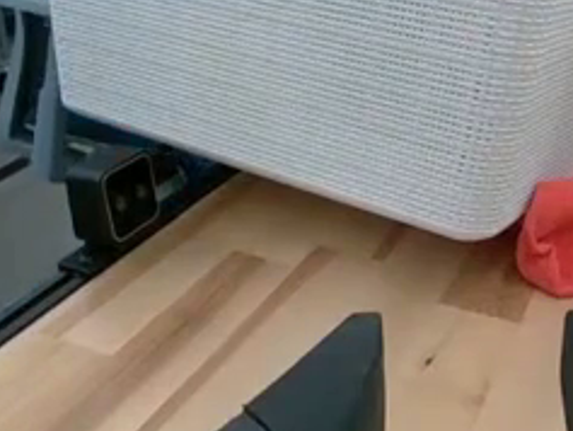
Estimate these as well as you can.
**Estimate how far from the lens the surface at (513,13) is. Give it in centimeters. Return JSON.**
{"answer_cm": 34.5}

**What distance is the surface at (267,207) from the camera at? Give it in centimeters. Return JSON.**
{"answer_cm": 52.9}

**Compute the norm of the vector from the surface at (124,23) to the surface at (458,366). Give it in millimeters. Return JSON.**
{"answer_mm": 291}

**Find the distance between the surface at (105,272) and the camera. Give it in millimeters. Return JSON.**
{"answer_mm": 465}

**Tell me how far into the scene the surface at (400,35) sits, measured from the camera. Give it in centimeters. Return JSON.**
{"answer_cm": 38.2}

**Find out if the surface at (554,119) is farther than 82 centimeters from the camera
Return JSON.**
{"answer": false}

